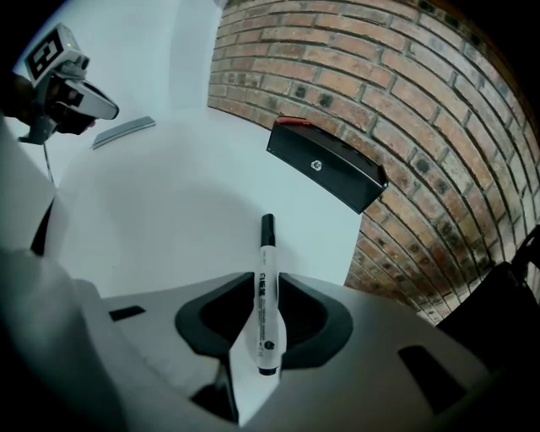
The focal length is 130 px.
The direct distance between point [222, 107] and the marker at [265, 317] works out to 71.4 centimeters.
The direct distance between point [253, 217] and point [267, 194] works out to 4.8 centimeters.
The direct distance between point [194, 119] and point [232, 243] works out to 47.3 centimeters.
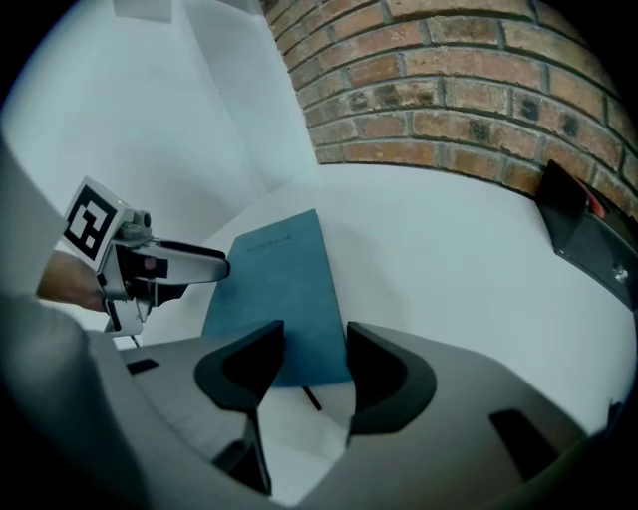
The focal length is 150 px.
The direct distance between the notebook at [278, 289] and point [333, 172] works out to 33.4 centimeters.
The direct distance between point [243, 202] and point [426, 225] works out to 40.9 centimeters.
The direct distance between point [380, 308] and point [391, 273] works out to 3.6 centimeters.
